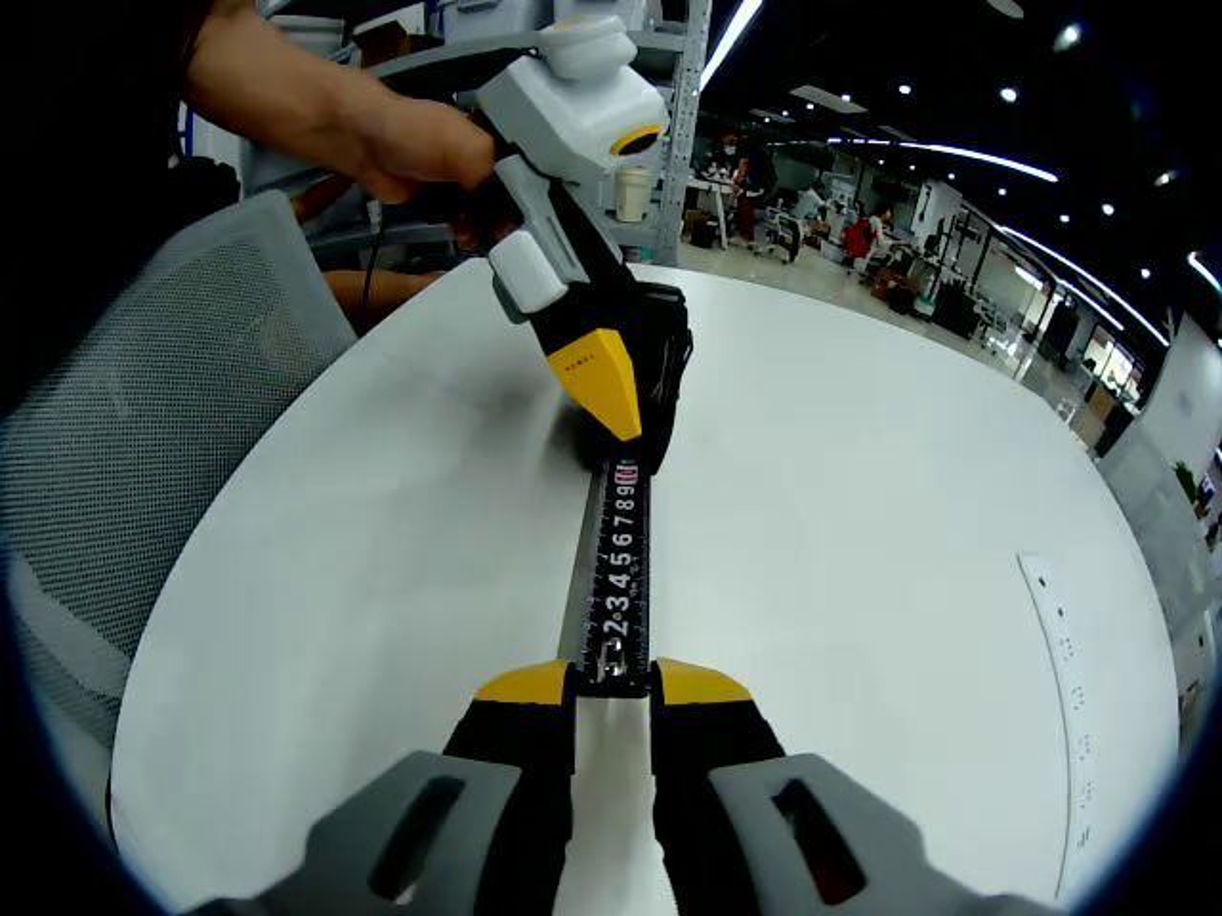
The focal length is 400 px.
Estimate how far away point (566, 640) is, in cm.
14.9
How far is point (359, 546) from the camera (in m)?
0.164
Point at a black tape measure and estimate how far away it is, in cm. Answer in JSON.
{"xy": [613, 663], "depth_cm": 11.7}
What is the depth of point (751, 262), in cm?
336.0
